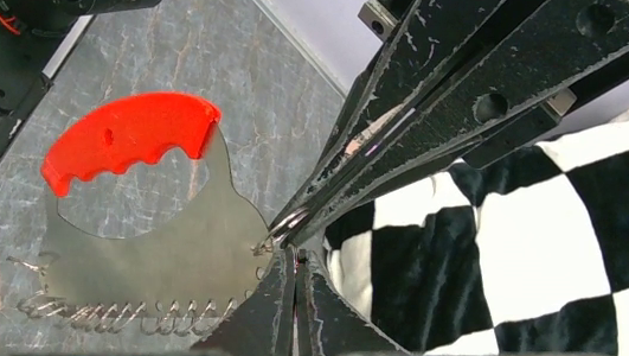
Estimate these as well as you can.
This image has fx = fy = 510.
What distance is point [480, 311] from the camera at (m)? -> It's about 0.580 meters away.
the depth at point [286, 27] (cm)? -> That's 77.5 centimeters.
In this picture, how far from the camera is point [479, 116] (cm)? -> 14.5 centimeters.
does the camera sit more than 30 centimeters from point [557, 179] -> yes
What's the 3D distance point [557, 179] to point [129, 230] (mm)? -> Estimated: 502 millimeters.
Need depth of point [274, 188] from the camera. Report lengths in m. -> Looks like 0.624 meters.
